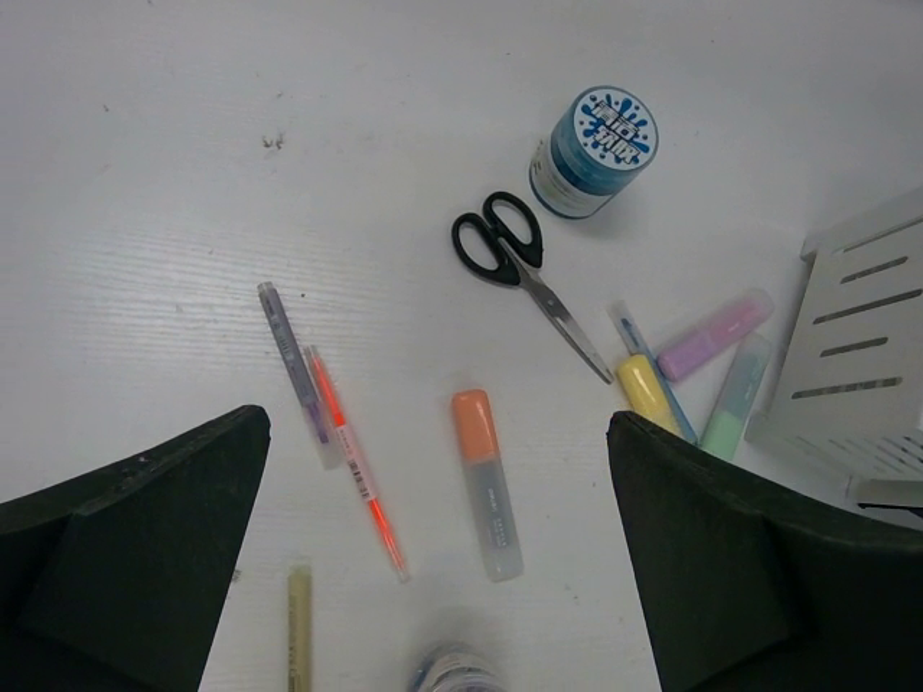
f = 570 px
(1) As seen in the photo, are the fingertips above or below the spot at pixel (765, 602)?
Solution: In the photo, the fingertips are above the spot at pixel (765, 602).
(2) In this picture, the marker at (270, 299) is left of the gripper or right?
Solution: Easy: left.
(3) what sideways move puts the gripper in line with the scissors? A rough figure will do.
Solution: Something like 0.05 m to the right.
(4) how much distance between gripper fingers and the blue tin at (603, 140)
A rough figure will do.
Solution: Around 0.28 m to the blue tin at (603, 140).
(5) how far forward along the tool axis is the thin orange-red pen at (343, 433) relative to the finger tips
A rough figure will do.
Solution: Estimated 0.10 m.
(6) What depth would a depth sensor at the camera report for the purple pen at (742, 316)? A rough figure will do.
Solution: The camera is 0.42 m from the purple pen at (742, 316).
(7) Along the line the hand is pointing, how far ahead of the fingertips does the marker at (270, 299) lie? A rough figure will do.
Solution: It's 0.17 m.
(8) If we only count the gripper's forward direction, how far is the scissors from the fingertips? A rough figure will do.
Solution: About 0.22 m.
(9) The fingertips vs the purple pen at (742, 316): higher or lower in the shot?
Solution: In the shot, the fingertips appear lower than the purple pen at (742, 316).
